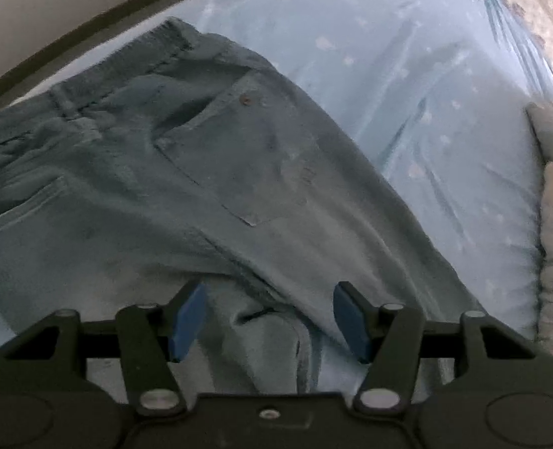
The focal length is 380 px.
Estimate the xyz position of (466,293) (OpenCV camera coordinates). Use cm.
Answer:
(29.8, 11.2, 52.2)

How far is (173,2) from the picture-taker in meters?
1.078

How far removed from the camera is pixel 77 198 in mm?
308

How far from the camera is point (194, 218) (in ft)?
1.199

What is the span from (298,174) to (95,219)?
0.794ft

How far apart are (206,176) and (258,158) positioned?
0.067 metres

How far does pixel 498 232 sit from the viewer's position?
64.4 cm

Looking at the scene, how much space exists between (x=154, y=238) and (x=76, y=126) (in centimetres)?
14.2

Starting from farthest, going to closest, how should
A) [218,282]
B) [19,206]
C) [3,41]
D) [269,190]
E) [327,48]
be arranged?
[3,41] → [327,48] → [269,190] → [218,282] → [19,206]

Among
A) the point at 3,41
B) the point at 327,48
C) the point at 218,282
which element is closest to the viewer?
the point at 218,282

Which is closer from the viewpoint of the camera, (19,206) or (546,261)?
(19,206)

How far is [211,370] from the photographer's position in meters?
0.339

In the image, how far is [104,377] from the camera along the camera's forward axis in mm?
299

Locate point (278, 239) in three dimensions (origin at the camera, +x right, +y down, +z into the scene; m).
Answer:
(0.002, 0.018, 0.426)

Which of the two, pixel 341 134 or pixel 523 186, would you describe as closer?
pixel 341 134

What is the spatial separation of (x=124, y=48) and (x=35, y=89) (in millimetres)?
119

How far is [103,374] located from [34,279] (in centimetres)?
10.8

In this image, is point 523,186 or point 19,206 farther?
point 523,186

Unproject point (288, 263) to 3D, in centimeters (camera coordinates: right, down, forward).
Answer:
(1.3, 4.4, 42.1)

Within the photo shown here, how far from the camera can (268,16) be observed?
513mm

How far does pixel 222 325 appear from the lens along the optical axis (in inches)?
13.72

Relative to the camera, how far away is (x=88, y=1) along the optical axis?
803mm

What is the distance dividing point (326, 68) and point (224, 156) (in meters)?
0.250
